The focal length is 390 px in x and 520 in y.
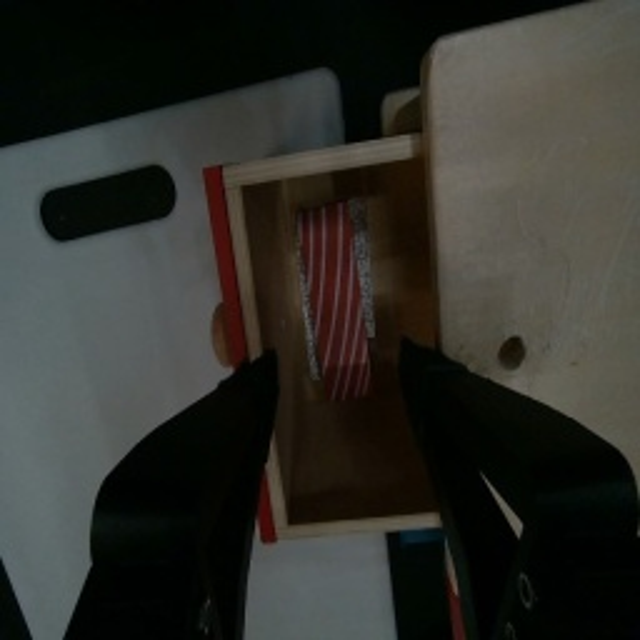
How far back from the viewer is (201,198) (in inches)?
7.80

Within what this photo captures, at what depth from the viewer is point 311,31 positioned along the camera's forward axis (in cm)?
18.1

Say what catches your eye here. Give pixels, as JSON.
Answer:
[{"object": "salmon sushi", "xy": [336, 306]}, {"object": "drawer", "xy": [321, 501]}]

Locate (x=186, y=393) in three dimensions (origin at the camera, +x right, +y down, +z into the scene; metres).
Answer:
(-0.077, 0.032, 0.221)

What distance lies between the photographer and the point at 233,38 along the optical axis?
0.182m

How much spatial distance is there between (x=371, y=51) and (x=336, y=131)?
0.031 metres

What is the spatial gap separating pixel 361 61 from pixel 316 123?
0.030m

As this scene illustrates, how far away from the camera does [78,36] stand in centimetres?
18.4

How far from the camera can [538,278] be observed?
112 millimetres

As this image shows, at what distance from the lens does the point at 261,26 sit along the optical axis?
0.181 m

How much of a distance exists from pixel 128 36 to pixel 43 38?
0.041 meters

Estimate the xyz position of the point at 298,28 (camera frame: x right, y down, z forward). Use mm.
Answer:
(-11, -101, 181)

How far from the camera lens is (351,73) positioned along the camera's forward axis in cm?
18.4

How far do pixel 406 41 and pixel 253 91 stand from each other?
0.074m

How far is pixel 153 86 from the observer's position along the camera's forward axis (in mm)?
187
